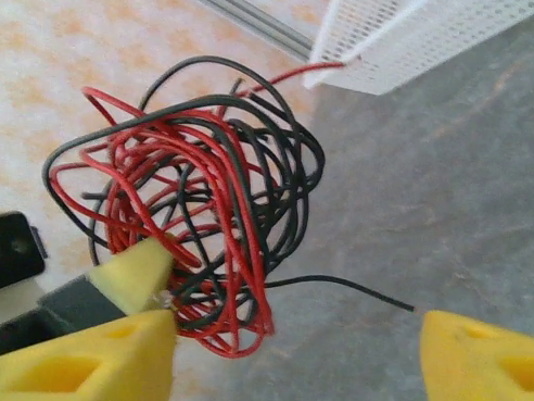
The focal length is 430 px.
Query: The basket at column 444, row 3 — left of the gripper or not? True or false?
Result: False.
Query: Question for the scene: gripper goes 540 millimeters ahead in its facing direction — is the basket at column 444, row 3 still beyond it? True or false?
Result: False.
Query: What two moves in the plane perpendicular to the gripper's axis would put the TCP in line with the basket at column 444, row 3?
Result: 123 millimeters to the right; 44 millimeters up.
